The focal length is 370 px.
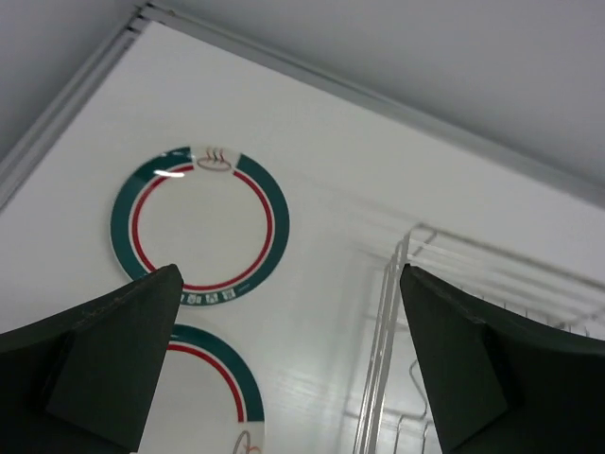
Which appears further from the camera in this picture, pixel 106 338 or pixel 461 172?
pixel 461 172

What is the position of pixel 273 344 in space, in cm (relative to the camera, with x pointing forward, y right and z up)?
(40.4, -3.5, -12.8)

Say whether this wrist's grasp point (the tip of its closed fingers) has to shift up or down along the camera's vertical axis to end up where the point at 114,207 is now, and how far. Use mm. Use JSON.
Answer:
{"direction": "up", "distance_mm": 41}

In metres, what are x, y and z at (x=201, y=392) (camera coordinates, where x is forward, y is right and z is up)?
(0.368, -0.104, -0.165)

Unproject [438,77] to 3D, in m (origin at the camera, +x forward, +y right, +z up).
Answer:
(0.556, 0.200, 0.227)

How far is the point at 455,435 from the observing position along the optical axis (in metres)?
0.097

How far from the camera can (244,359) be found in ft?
1.277

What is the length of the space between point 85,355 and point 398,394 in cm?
39.2

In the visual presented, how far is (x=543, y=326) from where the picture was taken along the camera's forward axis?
84 millimetres

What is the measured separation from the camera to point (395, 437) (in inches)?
15.41

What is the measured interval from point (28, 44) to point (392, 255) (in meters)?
0.521

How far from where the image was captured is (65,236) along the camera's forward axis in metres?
0.399

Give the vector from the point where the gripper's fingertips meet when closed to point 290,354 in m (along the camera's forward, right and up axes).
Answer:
(0.254, -0.010, -0.120)

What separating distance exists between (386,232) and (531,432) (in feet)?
1.398

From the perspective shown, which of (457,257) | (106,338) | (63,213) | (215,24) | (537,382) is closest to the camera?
(537,382)

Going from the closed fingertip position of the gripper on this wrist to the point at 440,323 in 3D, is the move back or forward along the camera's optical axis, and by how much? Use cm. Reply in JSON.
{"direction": "back", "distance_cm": 4.3}

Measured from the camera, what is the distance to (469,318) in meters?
0.089

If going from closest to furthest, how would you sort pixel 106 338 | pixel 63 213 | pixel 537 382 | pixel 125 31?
pixel 537 382
pixel 106 338
pixel 63 213
pixel 125 31

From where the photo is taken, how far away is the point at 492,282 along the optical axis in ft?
1.611

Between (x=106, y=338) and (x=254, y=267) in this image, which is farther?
(x=254, y=267)

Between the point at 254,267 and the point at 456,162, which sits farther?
the point at 456,162

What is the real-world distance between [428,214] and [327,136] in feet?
0.588

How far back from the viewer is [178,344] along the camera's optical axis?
1.236 feet

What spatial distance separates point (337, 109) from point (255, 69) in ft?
0.447

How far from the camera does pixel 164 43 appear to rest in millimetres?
532

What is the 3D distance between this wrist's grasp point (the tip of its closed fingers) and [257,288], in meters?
0.284

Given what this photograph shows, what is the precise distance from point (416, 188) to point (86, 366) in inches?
19.58
